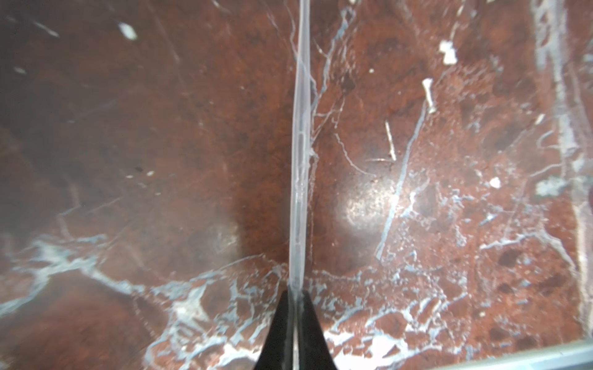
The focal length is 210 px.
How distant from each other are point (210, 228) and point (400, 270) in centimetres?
9.1

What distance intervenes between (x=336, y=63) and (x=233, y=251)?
0.09 m

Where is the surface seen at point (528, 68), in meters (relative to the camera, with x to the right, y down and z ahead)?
(0.090, -0.042, 0.080)

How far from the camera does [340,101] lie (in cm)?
8.2

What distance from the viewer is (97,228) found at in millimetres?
93

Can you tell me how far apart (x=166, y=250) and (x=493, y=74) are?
15.2 cm

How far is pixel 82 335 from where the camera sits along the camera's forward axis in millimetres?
107

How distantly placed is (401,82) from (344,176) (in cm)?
4.0

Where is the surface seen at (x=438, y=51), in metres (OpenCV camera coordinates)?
(0.054, -0.047, 0.078)

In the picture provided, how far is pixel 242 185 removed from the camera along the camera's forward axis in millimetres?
89

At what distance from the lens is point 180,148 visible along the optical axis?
0.09m

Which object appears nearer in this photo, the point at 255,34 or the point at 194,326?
the point at 255,34

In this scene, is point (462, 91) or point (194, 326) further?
point (194, 326)

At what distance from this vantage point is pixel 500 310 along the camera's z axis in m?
0.11

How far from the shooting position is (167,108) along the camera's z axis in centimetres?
8.1

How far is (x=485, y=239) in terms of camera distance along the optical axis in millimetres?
97

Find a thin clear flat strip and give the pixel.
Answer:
(300, 160)
